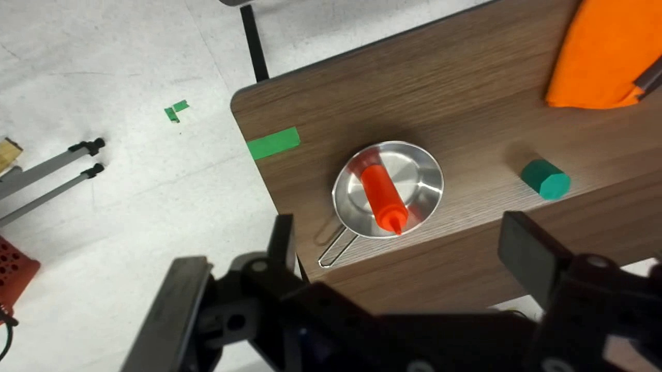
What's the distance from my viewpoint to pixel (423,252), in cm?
55.4
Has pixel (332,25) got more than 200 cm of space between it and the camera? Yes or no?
no
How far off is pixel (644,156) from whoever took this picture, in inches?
20.0
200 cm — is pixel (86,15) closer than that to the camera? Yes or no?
yes
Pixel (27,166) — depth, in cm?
114.8
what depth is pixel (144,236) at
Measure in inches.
51.2
